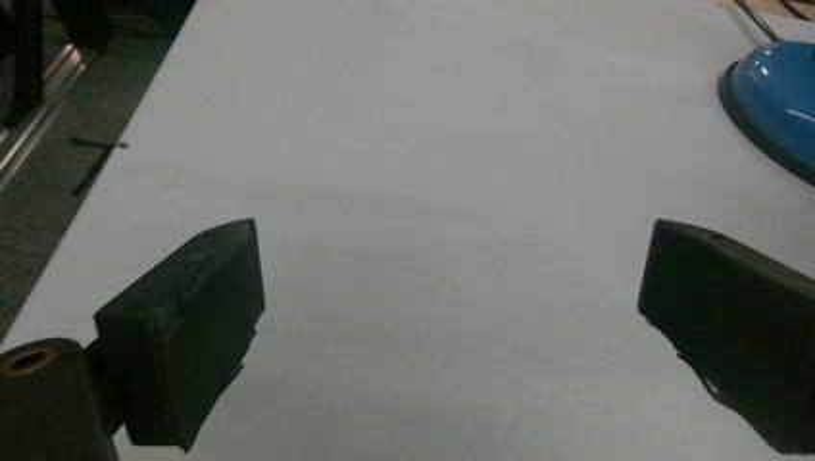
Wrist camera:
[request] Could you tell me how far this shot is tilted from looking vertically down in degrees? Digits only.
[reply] 36
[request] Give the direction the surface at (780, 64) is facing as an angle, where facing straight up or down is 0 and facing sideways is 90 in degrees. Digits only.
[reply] 4
